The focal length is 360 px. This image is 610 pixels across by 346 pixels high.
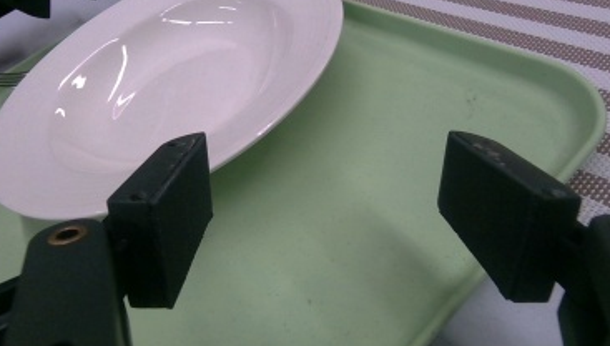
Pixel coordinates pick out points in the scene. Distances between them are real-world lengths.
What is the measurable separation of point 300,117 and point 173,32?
0.135m

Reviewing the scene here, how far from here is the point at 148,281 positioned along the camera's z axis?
2.91 inches

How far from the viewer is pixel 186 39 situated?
0.261m

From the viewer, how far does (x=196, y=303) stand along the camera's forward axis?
0.144 metres

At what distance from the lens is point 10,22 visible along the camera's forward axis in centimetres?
42.2

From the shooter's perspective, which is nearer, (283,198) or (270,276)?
(270,276)

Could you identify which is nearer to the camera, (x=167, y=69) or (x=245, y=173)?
(x=245, y=173)

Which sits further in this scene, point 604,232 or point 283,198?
point 283,198

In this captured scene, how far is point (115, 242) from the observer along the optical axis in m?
0.071

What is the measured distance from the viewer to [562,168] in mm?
132

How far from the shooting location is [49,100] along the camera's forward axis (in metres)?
0.223

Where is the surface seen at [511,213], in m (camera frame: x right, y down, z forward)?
(0.043, 0.008, 0.076)

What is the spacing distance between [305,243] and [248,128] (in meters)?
0.052

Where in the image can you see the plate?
(165, 72)

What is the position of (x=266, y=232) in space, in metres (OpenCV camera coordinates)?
(-0.016, 0.025, 0.156)

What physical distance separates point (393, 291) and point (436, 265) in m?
0.018

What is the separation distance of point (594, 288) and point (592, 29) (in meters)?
0.176

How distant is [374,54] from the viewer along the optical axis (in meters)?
0.206
